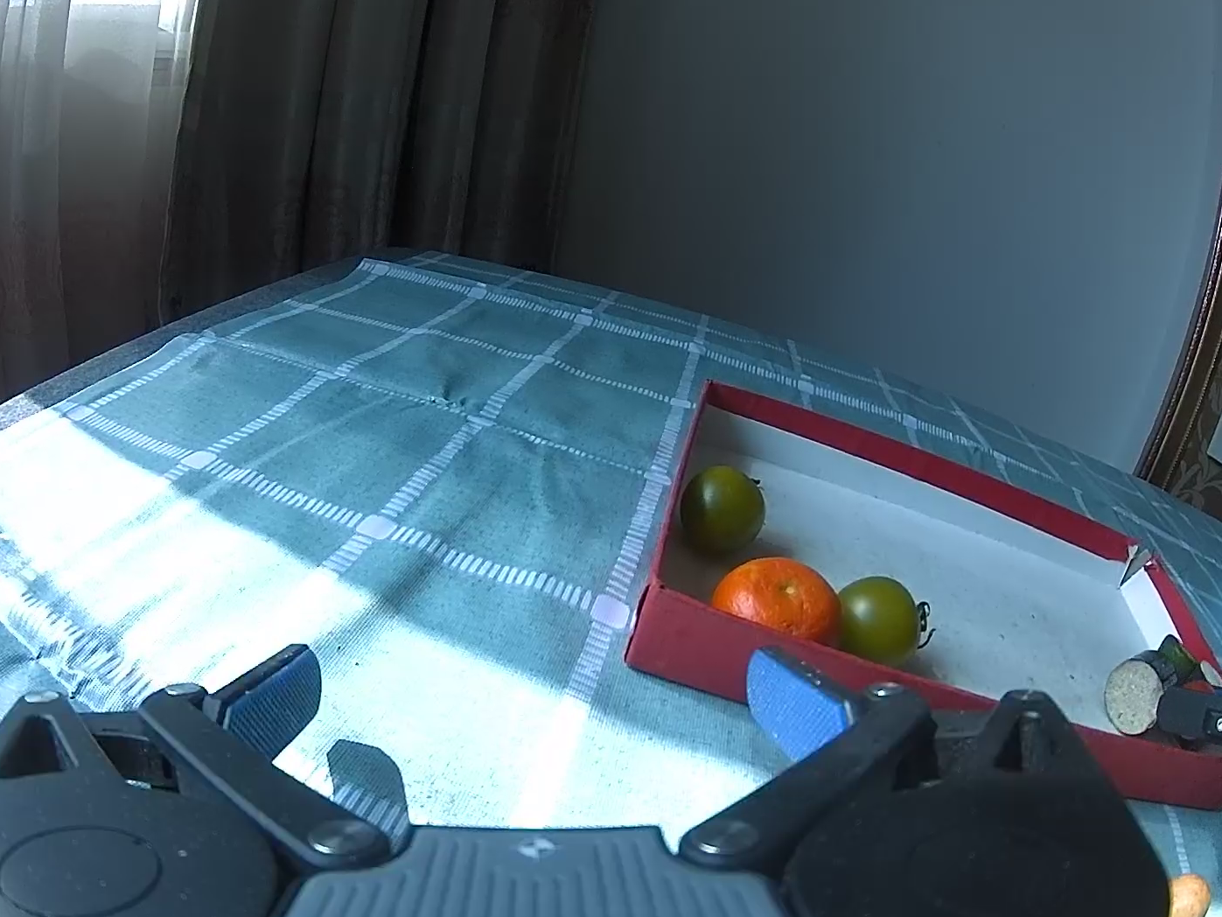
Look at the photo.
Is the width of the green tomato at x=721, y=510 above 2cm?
yes
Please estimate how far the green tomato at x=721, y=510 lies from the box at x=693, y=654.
~7.3cm
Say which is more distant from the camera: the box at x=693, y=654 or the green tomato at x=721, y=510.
I think the green tomato.
